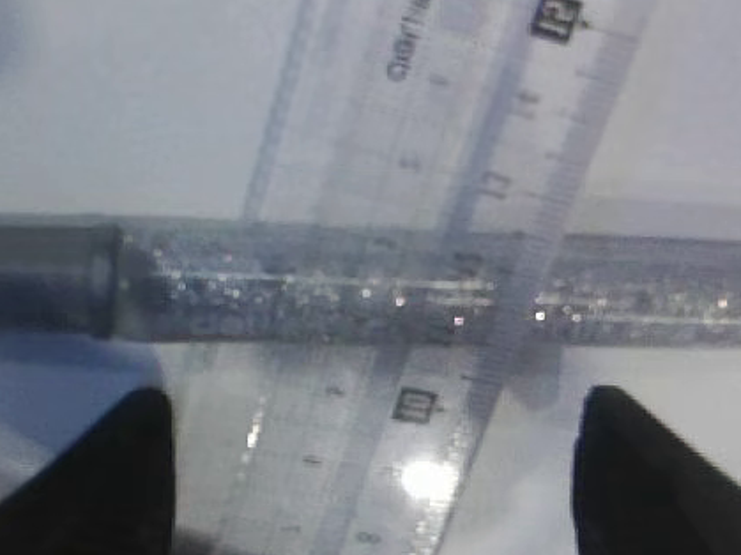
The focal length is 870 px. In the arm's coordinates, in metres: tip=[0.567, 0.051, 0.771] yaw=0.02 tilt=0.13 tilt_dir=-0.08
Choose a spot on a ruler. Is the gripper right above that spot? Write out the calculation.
Ruler: pixel (439, 269)
Going straight down, the gripper lands at: (376, 449)
Offset right in the picture: about 0.008 m
Offset up in the picture: about 0.027 m
Picture right, in the arm's axes = (cos(yaw), sin(yaw)) = (cos(0.02), sin(0.02)) = (1.000, 0.020)
Picture up, in the arm's axes = (-sin(yaw), cos(yaw)) = (-0.020, 1.000)
Move = offset right * picture right + offset up * picture up = 0.008 * (1.000, 0.020) + 0.027 * (-0.020, 1.000) = (0.007, 0.027) m
New position = tip + move = (0.567, 0.051) + (0.007, 0.027) = (0.574, 0.078) m
Distance to move = sqrt(0.007^2 + 0.027^2) = 0.028 m
Lined up (within 0.02 m)? 0.028 >= 0.02, so no
